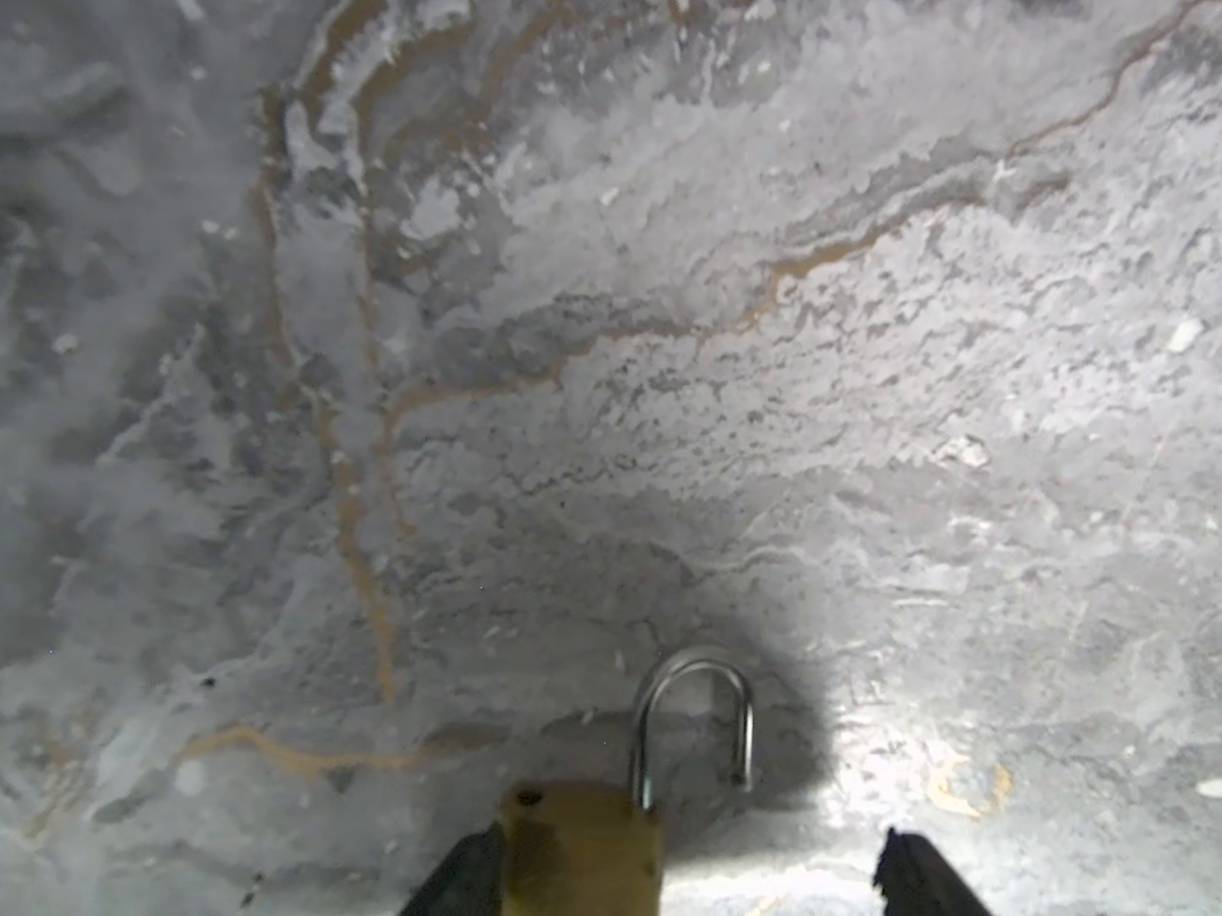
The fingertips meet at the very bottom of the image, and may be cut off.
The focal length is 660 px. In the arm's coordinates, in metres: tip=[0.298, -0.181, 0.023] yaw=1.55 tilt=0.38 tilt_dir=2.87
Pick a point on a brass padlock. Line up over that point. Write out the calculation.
Brass padlock: pixel (578, 830)
Where the gripper would land: (682, 828)
Offset right in the image ≈ -0.016 m
Offset up in the image ≈ 0.006 m
Image right, in the arm's axes = (cos(yaw), sin(yaw)) = (cos(1.55), sin(1.55)) = (0.021, 1.000)
Image up, in the arm's axes = (-sin(yaw), cos(yaw)) = (-1.000, 0.021)
Move = offset right × image right + offset up × image up = -0.016 × (0.021, 1.000) + 0.006 × (-1.000, 0.021) = (-0.006, -0.016) m
New position = tip + move = (0.298, -0.181) + (-0.006, -0.016) = (0.292, -0.197) m
Length of the move = √((-0.006)² + (-0.016)²) = 0.017 m
Already lined up (within 0.02 m)? 0.017 < 0.02, so yes
